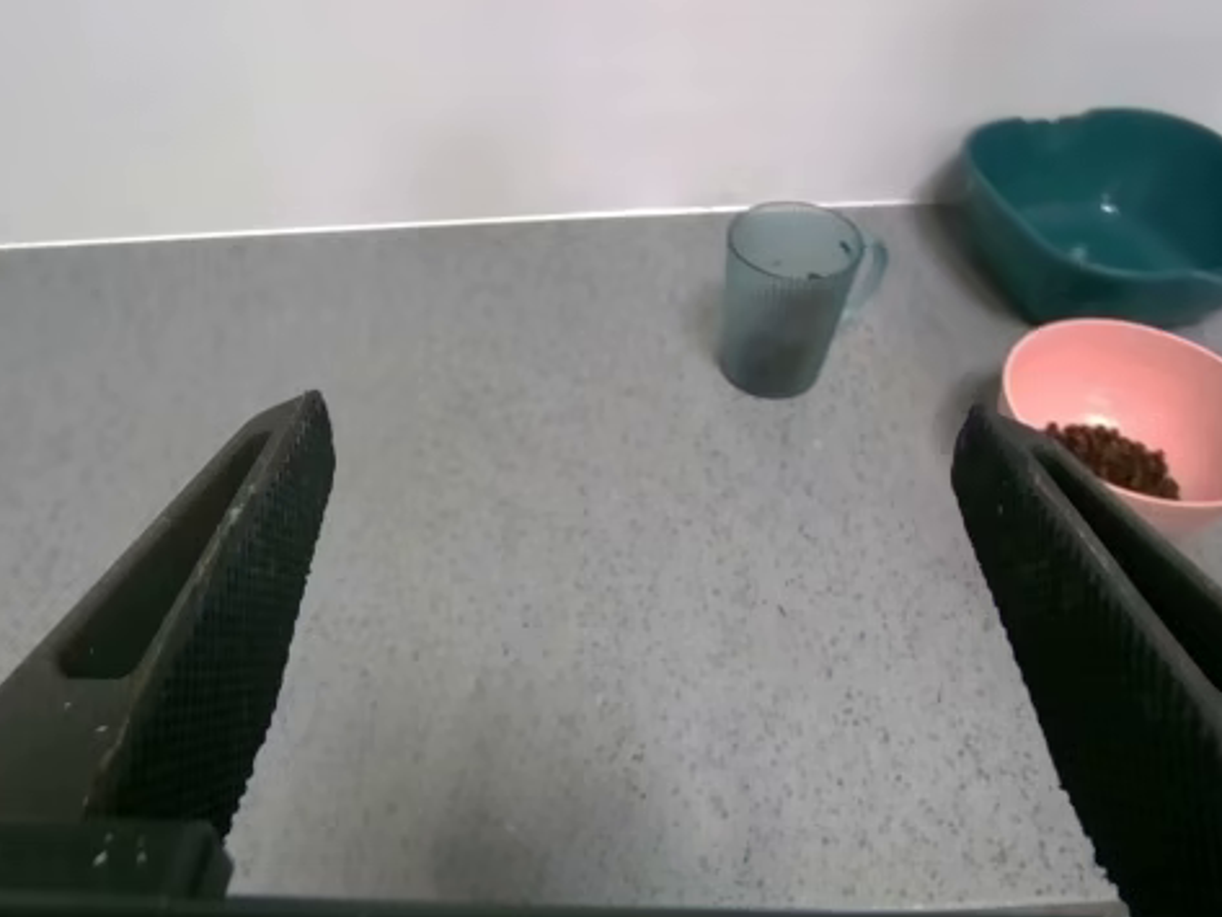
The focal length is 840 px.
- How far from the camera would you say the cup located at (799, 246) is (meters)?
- Around 0.556 m.
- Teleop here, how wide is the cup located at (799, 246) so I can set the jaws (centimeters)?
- Best guess: 8.4 cm.
